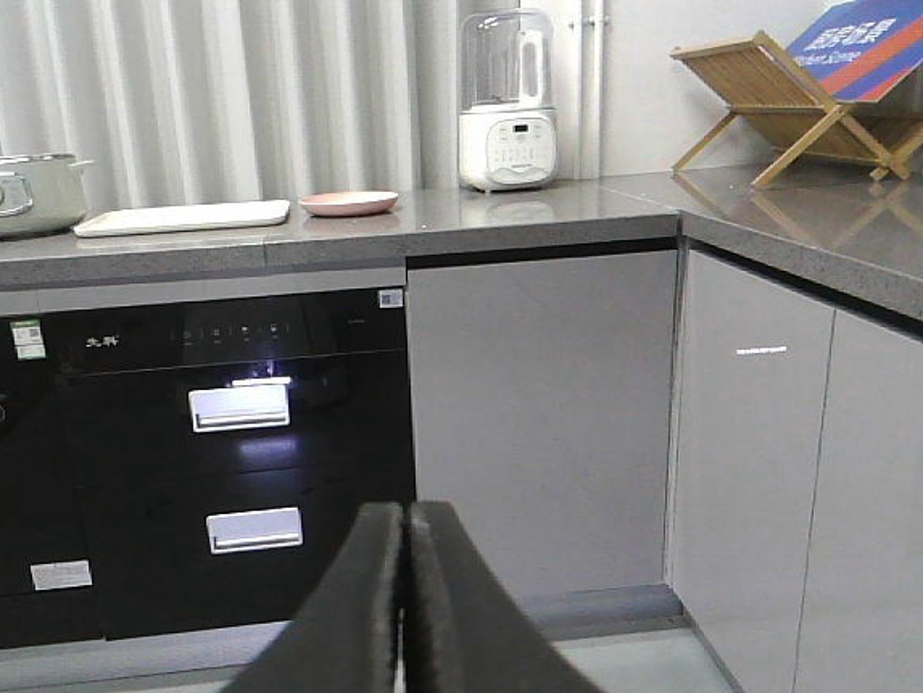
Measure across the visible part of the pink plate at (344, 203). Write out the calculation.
True size ≈ 17.5 cm
Endpoints: (303, 206), (395, 201)
Size in the image = √((395 − 303)² + (206 − 201)²) = 92 px
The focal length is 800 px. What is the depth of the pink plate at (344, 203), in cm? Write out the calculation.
Depth = focal length × true size ÷ size in the image = 800 × 17.5 ÷ 92 = 152.2 cm
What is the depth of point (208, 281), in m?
1.309
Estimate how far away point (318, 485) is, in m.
1.445
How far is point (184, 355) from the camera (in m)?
1.346
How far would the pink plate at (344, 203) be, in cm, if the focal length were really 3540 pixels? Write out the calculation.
Depth = focal length × true size ÷ size in the image = 3540 × 17.5 ÷ 92 = 673.4 cm
